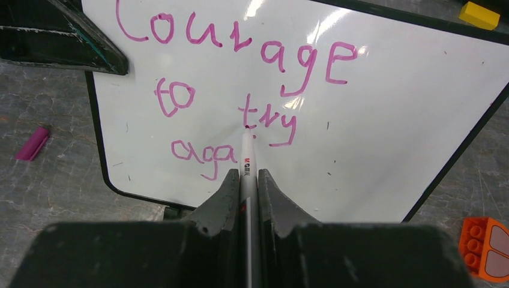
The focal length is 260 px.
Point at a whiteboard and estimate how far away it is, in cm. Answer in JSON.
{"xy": [379, 86], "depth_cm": 18.0}
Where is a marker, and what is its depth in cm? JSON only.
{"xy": [249, 220], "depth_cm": 10.3}
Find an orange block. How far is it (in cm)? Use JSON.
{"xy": [485, 234], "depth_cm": 27.3}
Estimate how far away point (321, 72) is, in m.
0.179
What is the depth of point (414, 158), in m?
0.207
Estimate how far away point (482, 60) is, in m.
0.165
